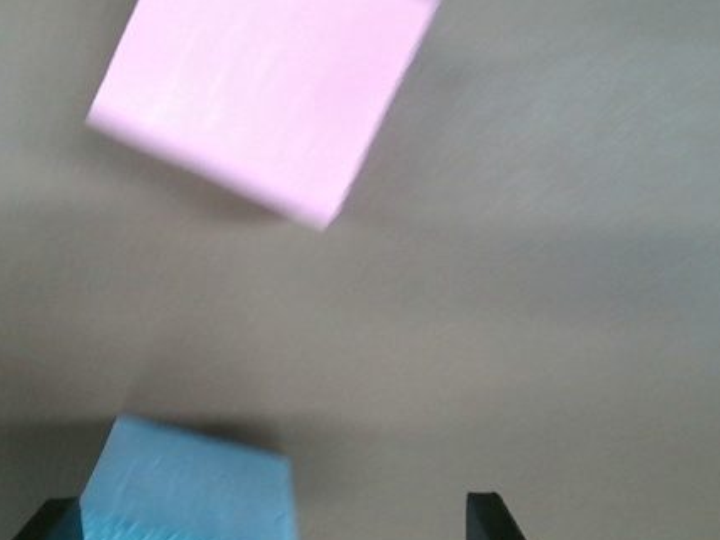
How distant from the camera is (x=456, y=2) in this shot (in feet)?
0.695

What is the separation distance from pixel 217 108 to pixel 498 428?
15.3cm

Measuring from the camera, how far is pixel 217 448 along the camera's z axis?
0.700ft

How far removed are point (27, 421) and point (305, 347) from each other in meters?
0.094

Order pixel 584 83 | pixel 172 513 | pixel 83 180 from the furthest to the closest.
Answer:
pixel 584 83
pixel 83 180
pixel 172 513

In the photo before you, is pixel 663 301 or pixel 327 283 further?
pixel 663 301

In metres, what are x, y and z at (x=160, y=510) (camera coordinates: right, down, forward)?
(-0.053, 0.064, 0.168)

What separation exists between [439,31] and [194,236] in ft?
0.340

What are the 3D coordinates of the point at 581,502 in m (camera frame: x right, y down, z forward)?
(0.082, 0.087, 0.247)

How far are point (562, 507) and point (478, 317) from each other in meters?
0.081

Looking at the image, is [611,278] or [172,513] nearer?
[172,513]

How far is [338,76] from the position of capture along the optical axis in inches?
5.92

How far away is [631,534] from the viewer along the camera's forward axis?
0.253m

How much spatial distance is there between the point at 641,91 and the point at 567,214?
0.048m

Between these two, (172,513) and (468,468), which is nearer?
(172,513)

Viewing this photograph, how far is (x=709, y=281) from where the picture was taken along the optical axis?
0.797ft

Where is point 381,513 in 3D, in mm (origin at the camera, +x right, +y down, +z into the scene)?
(7, 87, 232)

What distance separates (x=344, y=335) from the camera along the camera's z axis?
221mm

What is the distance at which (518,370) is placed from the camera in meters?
0.234

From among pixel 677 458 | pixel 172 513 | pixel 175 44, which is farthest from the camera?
pixel 677 458

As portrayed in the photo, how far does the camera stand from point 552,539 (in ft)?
0.810

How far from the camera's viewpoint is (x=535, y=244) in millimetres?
229

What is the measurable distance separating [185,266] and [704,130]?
0.184m
